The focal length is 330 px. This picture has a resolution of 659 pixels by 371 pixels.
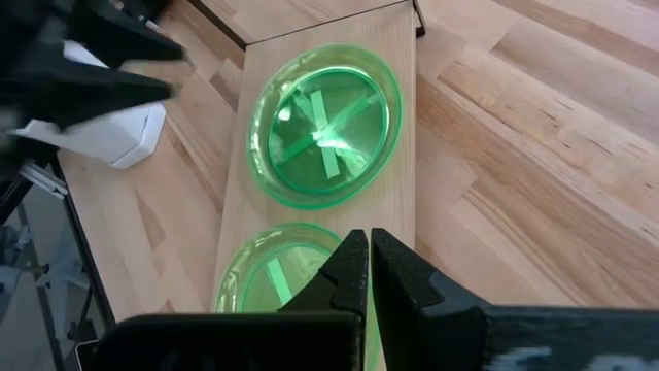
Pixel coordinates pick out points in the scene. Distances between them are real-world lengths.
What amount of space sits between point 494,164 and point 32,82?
32.6cm

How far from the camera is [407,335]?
0.07 m

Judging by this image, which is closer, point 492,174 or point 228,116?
point 492,174

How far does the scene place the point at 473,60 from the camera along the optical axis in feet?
1.04

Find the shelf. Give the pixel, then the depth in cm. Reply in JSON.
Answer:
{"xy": [391, 42], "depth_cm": 30.6}

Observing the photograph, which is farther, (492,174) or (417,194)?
(417,194)

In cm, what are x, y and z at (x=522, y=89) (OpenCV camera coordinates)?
(16.3, -8.5, 29.1)

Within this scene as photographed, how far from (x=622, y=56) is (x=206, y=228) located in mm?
445

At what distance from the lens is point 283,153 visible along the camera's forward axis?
0.33 metres

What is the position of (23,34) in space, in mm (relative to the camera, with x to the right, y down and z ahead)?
(-196, -95, 207)

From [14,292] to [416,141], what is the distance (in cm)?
187.7

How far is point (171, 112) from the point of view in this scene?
0.50 m

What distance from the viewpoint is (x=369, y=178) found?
0.28 metres

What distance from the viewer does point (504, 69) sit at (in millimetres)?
302

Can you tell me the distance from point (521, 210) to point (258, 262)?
0.758ft

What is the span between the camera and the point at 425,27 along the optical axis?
0.35 m

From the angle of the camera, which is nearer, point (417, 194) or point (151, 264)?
point (417, 194)

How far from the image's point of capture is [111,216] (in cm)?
50.4
